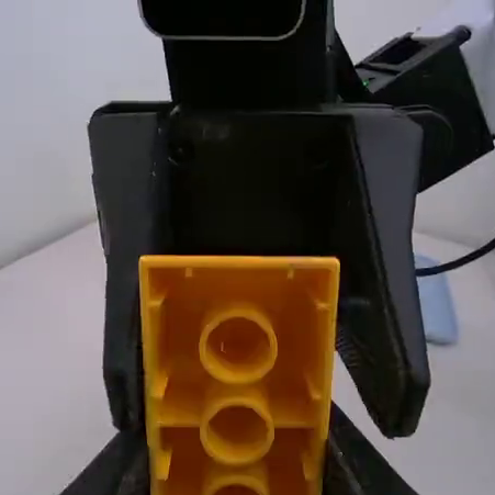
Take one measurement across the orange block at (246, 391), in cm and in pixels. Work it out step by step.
Actual size ≈ 3.1 cm
Edges: (145, 391), (330, 391)
Size in the image = 330 − 145 = 185 px
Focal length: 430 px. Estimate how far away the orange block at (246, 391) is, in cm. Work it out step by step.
Distance = focal length × actual size / size in the image = 430 × 3.1 / 185 = 7.2 cm
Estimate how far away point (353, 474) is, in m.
0.06
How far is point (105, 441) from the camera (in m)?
0.33
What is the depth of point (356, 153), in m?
0.11
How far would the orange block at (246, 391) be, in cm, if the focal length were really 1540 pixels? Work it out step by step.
Distance = focal length × actual size / size in the image = 1540 × 3.1 / 185 = 25.8 cm
